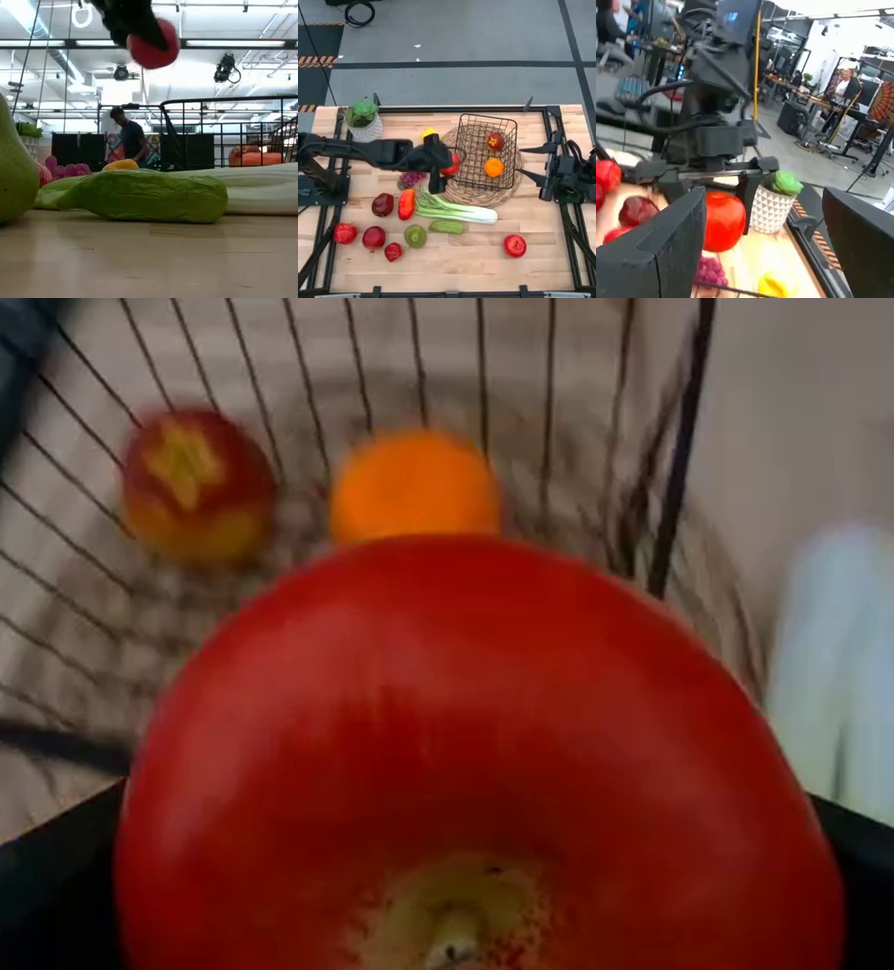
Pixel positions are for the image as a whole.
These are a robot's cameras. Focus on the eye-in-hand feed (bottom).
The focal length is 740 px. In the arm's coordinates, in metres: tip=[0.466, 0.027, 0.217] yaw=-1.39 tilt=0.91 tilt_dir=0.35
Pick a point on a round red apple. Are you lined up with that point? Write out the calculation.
Round red apple: at (476, 806)
Going straight down, the gripper lands at: (458, 794)
Offset right in the picture ~ 0.007 m
Offset up in the picture ~ -0.018 m
Picture right, in the arm's axes = (cos(yaw), sin(yaw)) = (cos(-1.39), sin(-1.39)) = (0.180, -0.984)
Picture up, in the arm's axes = (-sin(yaw), cos(yaw)) = (0.984, 0.180)
Move = offset right * picture right + offset up * picture up = 0.007 * (0.180, -0.984) + (-0.018) * (0.984, 0.180) = (-0.016, -0.010) m
Target = tip + move = (0.466, 0.027) + (-0.016, -0.010) = (0.450, 0.017) m
Distance to move = sqrt((-0.016)**2 + (-0.010)**2) = 0.019 m
Lined up (within 0.02 m)? 0.019 < 0.02, so yes
